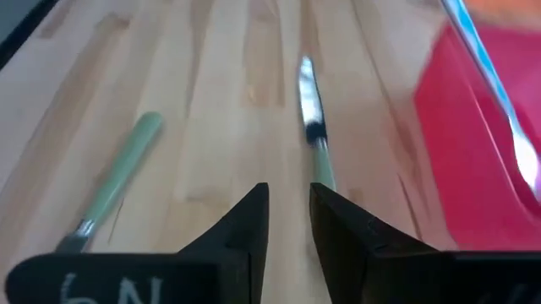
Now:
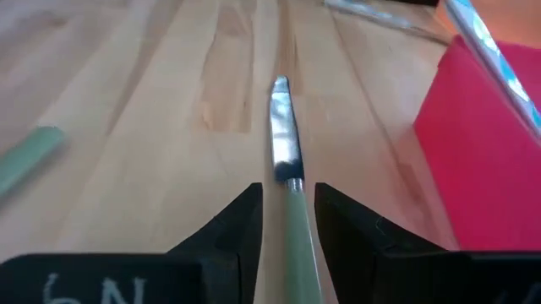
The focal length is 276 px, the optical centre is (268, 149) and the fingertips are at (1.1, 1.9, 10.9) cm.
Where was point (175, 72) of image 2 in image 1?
[223, 61]
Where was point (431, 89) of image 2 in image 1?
[426, 70]
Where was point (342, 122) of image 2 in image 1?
[355, 92]
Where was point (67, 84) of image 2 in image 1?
[147, 78]
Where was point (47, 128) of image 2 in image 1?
[151, 113]
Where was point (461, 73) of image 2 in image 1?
[448, 58]
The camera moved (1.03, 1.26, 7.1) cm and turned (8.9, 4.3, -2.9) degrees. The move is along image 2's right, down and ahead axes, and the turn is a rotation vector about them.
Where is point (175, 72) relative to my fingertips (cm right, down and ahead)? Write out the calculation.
In image 1: (223, 61)
Lens distortion: small
Corrected for the turn = (223, 61) rotated by (-8.9, -4.3, 2.9) degrees = (207, 103)
Parallax in x = 207 - 175 = 32 px
Pixels from centre = 207 - 268 = -61 px
Depth = (focal length * move right - pixels from centre * move ahead) / parallax = (276 * 1.03 - (-61) * 7.1) / 32 = (284.28 - (-433.1)) / 32 = 717.38 / 32 = 22.4 cm
Right of the camera = (x - centre x) * depth / focal length = (175 - 268) * 22.4 / 276 = -7.5 cm
Down from the camera = (y - centre y) * depth / focal length = (72 - 149) * 22.4 / 276 = -6.2 cm
From the fingertips = (right, down, depth) - fingertips = (-7.5, -6.2, 22.4) - (1.1, 1.9, 10.9) = (-8.6, -8.1, 11.5) cm
Between the fingers? no
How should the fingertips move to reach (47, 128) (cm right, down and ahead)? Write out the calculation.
In image 1: (151, 113)
Lens distortion: small
Corrected for the turn = (151, 113) rotated by (-8.9, -4.3, 2.9) degrees = (128, 149)
Parallax in x = 128 - 47 = 81 px
Pixels from centre = 128 - 268 = -140 px
Depth = (focal length * move right - pixels from centre * move ahead) / parallax = (276 * 1.03 - (-140) * 7.1) / 81 = (284.28 - (-994)) / 81 = 1278.28 / 81 = 15.8 cm
Right of the camera = (x - centre x) * depth / focal length = (47 - 268) * 15.8 / 276 = -12.7 cm
Down from the camera = (y - centre y) * depth / focal length = (128 - 149) * 15.8 / 276 = -1.2 cm
From the fingertips = (right, down, depth) - fingertips = (-12.7, -1.2, 15.8) - (1.1, 1.9, 10.9) = (-13.8, -3.1, 4.9) cm
Between the fingers? no
